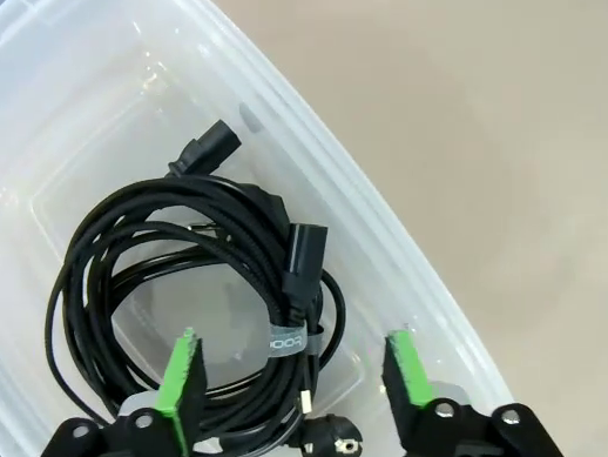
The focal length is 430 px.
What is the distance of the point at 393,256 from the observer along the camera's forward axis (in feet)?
0.545

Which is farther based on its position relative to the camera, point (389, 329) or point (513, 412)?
point (389, 329)

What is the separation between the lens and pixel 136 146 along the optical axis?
10.51 inches

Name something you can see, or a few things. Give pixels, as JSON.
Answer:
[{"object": "coiled cables", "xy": [196, 294]}]

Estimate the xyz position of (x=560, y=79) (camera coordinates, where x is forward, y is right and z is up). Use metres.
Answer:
(0.286, 0.208, 0.122)

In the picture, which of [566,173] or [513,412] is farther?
[566,173]

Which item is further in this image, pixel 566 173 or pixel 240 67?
pixel 566 173

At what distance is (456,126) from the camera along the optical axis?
28.1cm

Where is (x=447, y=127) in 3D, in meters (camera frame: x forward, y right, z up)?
(0.281, 0.101, 0.071)

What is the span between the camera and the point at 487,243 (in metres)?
0.280

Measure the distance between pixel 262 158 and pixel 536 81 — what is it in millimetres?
221

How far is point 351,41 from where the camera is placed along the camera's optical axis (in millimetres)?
279

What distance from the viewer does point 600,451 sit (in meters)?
0.283

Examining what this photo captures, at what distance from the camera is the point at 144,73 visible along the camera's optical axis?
0.264 meters

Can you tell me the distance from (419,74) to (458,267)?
0.137 metres

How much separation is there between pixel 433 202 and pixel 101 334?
22.4cm

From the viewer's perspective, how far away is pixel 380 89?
0.917ft

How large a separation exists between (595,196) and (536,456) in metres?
0.288
